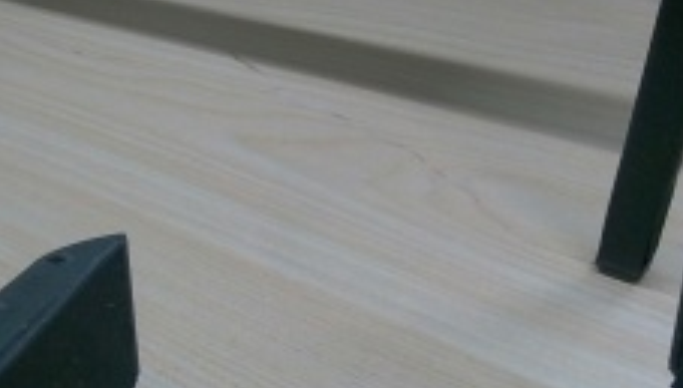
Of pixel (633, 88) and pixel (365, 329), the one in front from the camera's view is pixel (365, 329).
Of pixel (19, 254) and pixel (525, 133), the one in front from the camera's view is pixel (19, 254).
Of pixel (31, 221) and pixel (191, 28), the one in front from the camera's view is pixel (31, 221).
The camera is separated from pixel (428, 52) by 0.233m.
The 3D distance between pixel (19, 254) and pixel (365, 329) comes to 0.084m.
